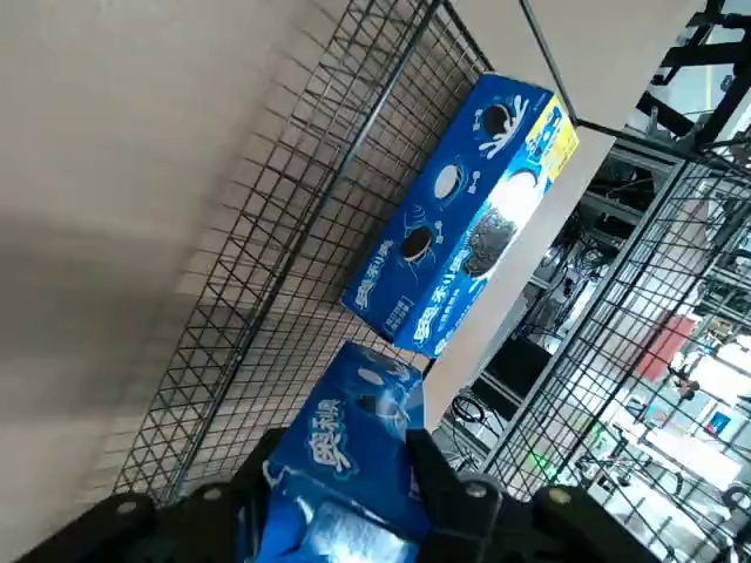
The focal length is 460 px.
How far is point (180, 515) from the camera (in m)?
0.10
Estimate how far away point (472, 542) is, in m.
0.08
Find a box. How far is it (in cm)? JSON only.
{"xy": [501, 153], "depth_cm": 26.2}
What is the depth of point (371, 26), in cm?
22.2
